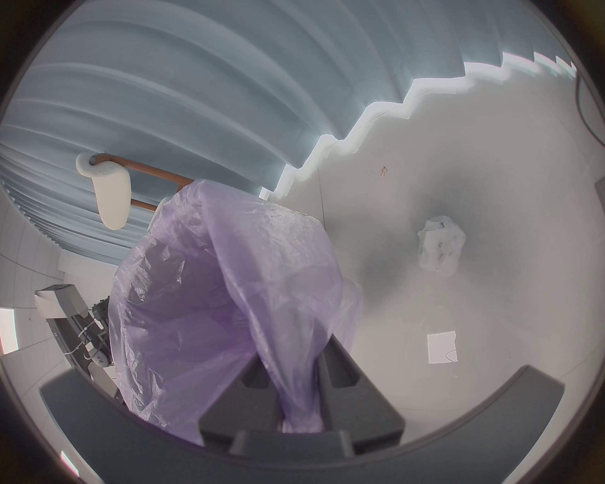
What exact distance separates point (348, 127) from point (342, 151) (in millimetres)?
90

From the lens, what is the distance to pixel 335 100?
0.380 metres

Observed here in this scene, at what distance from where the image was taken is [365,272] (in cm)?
36.9

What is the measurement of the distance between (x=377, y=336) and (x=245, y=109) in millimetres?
698

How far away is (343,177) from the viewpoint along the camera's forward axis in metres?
0.492

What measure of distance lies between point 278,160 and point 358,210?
0.439 meters

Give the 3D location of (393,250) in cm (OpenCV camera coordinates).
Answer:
(20.5, 1.7, 33.4)

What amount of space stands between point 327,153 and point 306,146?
0.086m

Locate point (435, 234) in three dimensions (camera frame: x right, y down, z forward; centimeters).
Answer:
(20.6, -1.2, 20.8)

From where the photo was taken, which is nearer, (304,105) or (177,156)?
(304,105)

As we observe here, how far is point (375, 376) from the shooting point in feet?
0.912

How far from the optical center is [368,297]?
1.147 feet

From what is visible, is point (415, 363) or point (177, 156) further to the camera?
point (177, 156)

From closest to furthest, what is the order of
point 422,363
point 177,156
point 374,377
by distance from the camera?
point 422,363, point 374,377, point 177,156

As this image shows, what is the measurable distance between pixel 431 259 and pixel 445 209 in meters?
0.140

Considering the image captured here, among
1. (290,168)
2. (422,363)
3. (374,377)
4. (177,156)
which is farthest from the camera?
(290,168)

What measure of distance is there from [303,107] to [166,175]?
53.0 centimetres

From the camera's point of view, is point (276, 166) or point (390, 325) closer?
point (390, 325)

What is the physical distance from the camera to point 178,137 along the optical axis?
0.418 m

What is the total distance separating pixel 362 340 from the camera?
0.327 metres

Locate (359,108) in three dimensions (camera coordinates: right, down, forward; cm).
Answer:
(18.9, -44.6, 42.7)

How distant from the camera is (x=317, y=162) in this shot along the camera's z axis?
605 millimetres

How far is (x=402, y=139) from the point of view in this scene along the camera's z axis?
36.5 centimetres
